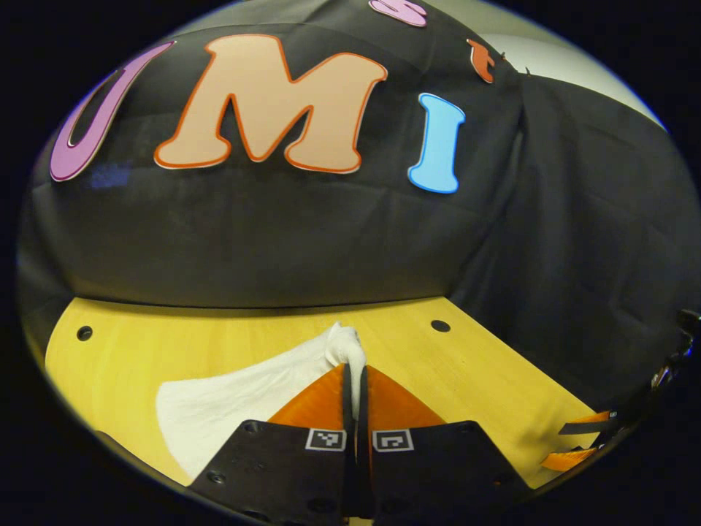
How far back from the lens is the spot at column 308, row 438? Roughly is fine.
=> 0.06 metres.
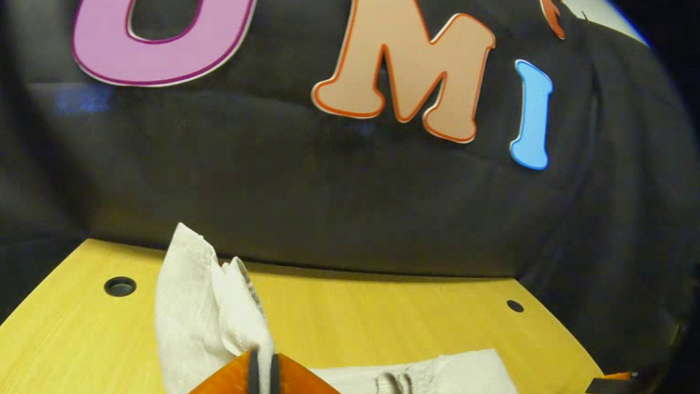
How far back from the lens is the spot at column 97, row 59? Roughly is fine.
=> 0.24 metres.
